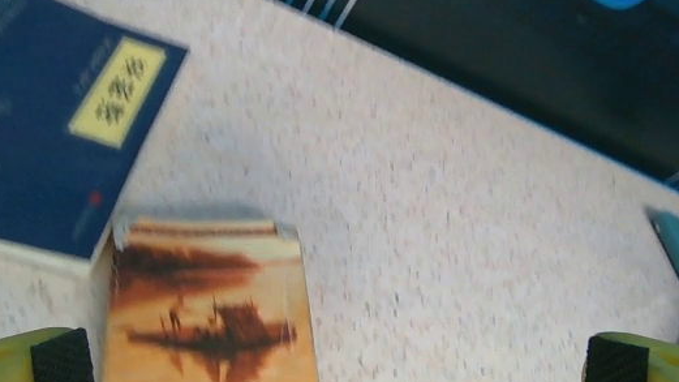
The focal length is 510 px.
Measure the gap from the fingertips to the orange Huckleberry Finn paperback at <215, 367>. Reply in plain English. The orange Huckleberry Finn paperback at <215, 367> is 182 millimeters away.
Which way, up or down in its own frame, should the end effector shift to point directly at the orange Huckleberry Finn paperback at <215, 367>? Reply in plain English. In the gripper frame, the vertical direction toward the orange Huckleberry Finn paperback at <215, 367> is down.
